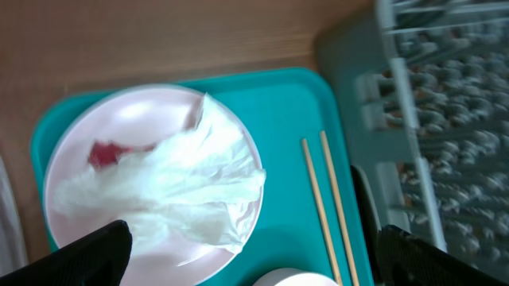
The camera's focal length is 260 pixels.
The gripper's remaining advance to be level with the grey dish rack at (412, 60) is 30.0 centimeters.
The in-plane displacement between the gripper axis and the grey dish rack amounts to 21.8 centimeters right and 1.9 centimeters up.
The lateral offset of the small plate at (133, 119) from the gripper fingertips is 11.2 centimeters left.
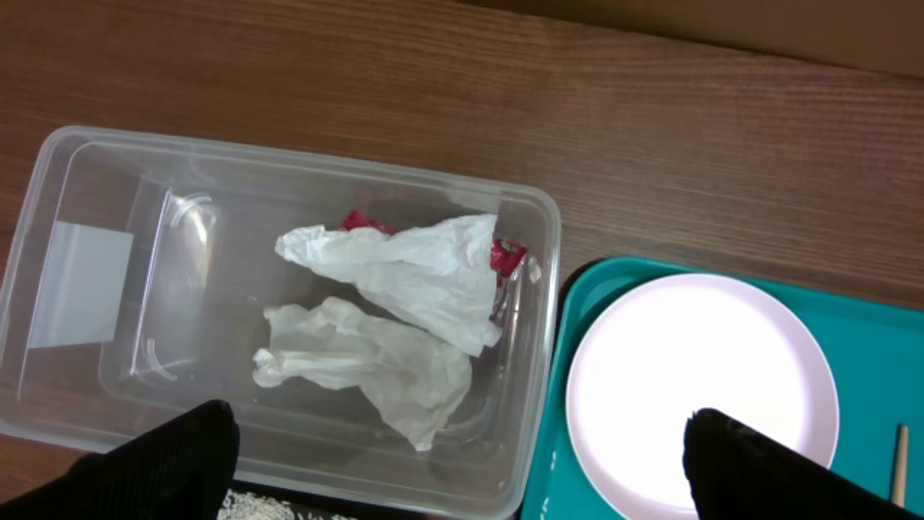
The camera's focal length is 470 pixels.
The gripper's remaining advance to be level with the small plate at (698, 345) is 21.1 centimeters.
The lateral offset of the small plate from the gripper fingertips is 17.3 centimeters right.
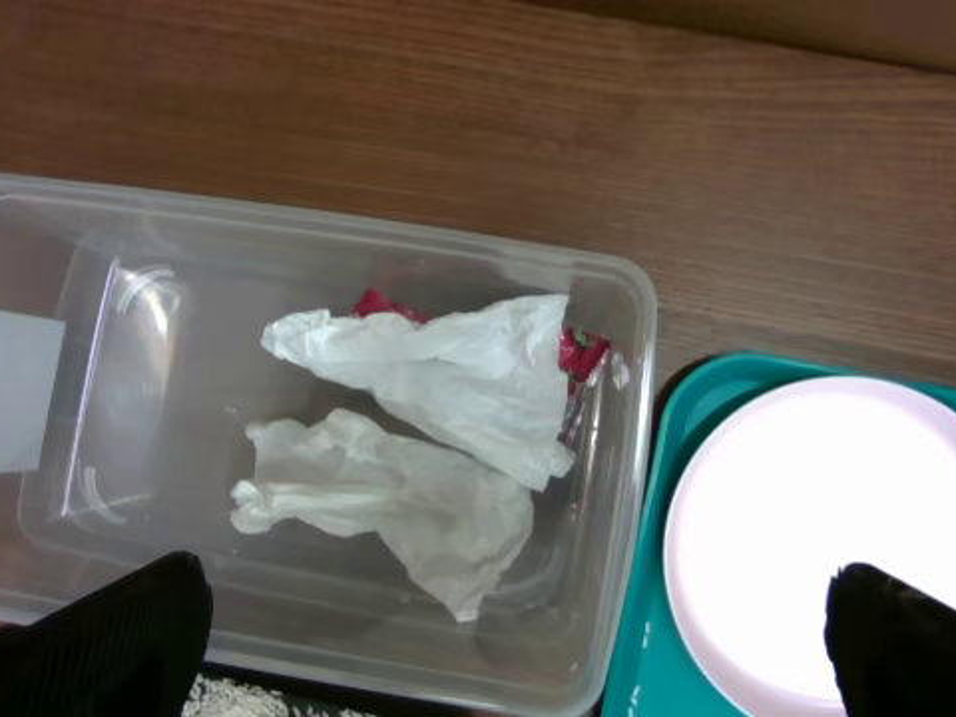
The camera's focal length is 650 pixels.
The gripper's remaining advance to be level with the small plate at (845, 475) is 21.1 centimeters.
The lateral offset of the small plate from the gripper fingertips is 17.3 centimeters right.
